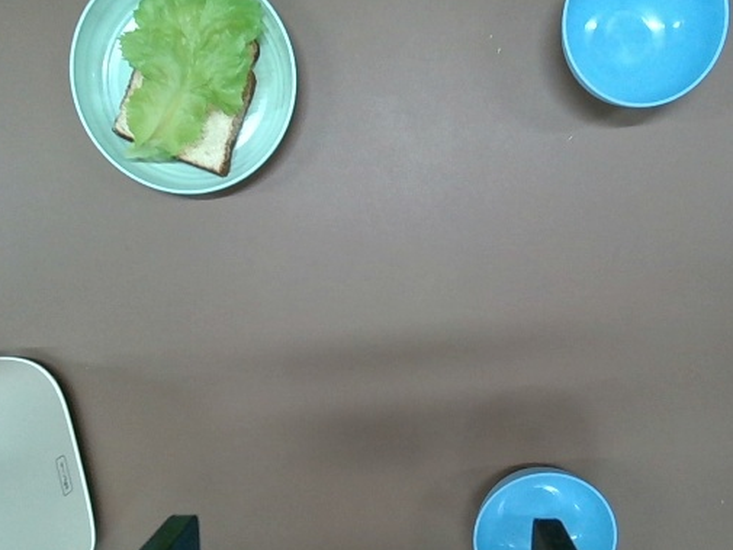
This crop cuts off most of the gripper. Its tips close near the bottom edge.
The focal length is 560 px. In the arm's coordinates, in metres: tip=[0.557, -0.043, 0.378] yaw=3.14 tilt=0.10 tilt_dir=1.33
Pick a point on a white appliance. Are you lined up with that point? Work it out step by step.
White appliance: at (13, 511)
Spot straight below the gripper: (402, 310)
Error right in the picture ~ -0.321 m
Error up in the picture ~ -0.142 m
Picture right, in the arm's axes = (cos(yaw), sin(yaw)) = (cos(3.14), sin(3.14)) = (-1.000, 0.002)
Picture up, in the arm's axes = (-sin(yaw), cos(yaw)) = (-0.002, -1.000)
Move = error right * picture right + error up * picture up = -0.321 * (-1.000, 0.002) + (-0.142) * (-0.002, -1.000) = (0.321, 0.141) m
New position = tip + move = (0.557, -0.043) + (0.321, 0.141) = (0.878, 0.098) m
Distance to move = sqrt(0.321**2 + 0.141**2) = 0.351 m
Lined up (within 0.02 m)? 0.351 >= 0.02, so no
